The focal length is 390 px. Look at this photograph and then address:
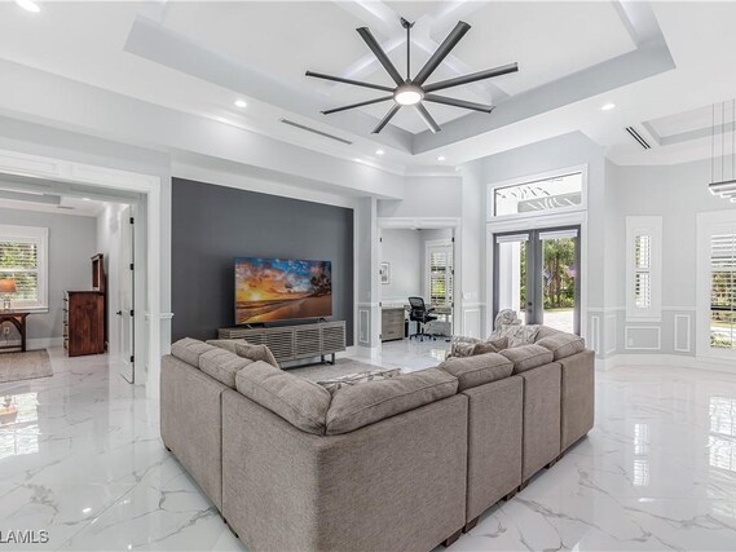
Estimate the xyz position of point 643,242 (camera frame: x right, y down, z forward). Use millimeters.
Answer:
(4377, -533, 6214)

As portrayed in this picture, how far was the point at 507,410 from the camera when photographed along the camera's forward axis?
7.51 feet

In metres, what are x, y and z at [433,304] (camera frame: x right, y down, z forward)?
(1.60, 0.69, 9.55)

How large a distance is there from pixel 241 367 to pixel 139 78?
3019mm

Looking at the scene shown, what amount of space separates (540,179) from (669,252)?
2294mm

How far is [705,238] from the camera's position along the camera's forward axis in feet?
19.2

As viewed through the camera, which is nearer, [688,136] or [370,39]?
[370,39]

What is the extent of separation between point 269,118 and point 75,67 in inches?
69.6

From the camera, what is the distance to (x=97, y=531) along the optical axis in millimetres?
2111

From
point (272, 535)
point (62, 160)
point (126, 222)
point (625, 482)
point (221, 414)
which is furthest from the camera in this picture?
point (126, 222)

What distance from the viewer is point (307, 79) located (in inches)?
165

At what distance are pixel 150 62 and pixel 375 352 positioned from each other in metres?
5.05

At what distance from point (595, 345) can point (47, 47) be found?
703 centimetres

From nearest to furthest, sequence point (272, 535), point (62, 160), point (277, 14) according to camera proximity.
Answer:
point (272, 535), point (277, 14), point (62, 160)

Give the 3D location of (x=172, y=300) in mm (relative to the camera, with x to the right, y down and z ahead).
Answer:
(-2450, 310, 4982)

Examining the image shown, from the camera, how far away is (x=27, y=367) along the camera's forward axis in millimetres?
5765

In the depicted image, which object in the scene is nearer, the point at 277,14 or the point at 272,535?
the point at 272,535

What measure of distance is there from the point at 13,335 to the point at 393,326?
7174 mm

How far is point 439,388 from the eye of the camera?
195 centimetres

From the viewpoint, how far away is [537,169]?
20.9 ft

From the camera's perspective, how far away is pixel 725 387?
4.94m

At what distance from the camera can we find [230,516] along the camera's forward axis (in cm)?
202

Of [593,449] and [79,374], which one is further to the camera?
[79,374]
